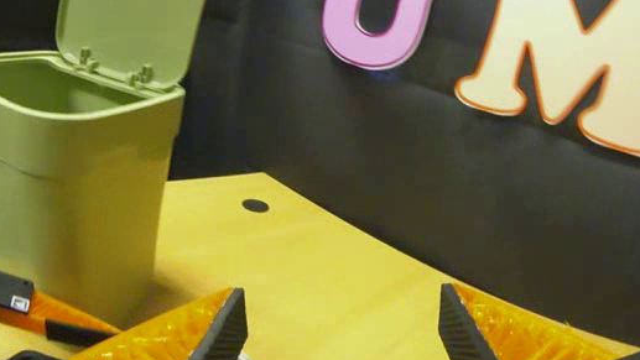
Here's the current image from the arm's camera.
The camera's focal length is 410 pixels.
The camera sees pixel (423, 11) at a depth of 656 millimetres.
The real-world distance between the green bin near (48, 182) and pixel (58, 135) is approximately 43 millimetres.
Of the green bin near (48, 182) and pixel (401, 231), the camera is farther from pixel (401, 231).
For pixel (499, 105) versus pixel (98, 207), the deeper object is pixel (499, 105).
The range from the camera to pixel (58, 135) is 222 millimetres.
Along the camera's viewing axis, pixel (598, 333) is 521 millimetres out.
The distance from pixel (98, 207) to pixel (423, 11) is 657 millimetres.
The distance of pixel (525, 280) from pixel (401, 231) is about 279 millimetres.
